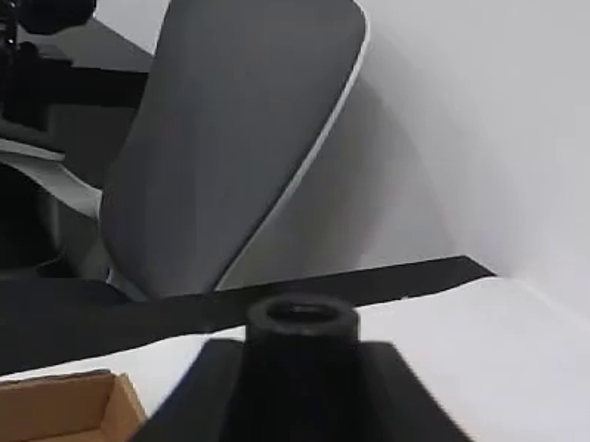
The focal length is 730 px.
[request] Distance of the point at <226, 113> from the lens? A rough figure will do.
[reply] about 92 cm
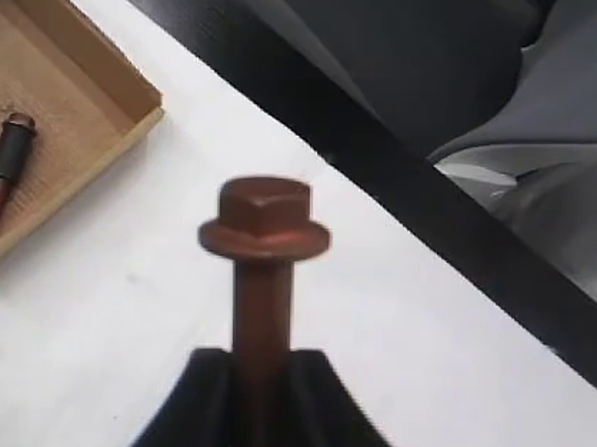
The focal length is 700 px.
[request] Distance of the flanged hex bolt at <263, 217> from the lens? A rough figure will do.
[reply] about 10 cm
